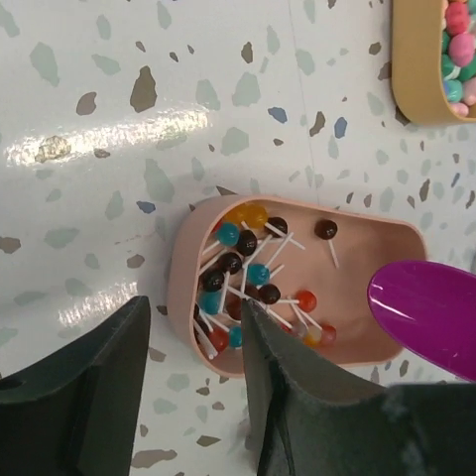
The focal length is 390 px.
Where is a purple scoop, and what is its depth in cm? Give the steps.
Position in the image: (452, 316)
Endpoints: (434, 363), (470, 274)
Apparent size = √((470 - 434)² + (363 - 274)²) = 96 px
Real size ≈ 5.7 cm
Distance from the camera = focal length · real size / apparent size = 390 · 5.7 / 96 = 23.2 cm
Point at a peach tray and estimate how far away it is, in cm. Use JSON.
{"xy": [369, 242], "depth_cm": 30.2}
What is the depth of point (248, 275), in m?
0.246
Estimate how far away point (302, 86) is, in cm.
26.2
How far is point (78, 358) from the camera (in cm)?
8.6
